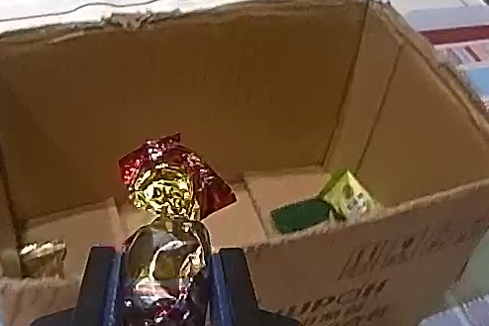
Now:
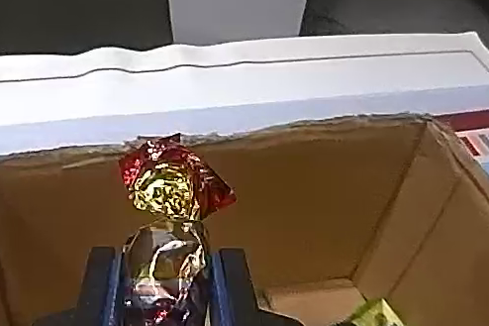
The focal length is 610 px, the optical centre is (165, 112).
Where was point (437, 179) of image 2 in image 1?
[382, 49]
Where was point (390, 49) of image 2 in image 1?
out of view
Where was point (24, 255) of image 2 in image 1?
[20, 132]
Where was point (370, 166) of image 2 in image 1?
[323, 44]
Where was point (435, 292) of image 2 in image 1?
[393, 159]
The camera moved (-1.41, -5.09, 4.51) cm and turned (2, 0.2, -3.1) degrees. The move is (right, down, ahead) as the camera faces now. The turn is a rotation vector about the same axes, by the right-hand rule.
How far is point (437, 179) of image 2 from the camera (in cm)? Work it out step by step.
Match in image 1: (382, 49)
Lens distortion: too large to triangulate
Depth: about 29.1 cm
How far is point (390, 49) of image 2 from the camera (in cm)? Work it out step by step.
Match in image 1: out of view, so can't triangulate
Depth: about 63.0 cm
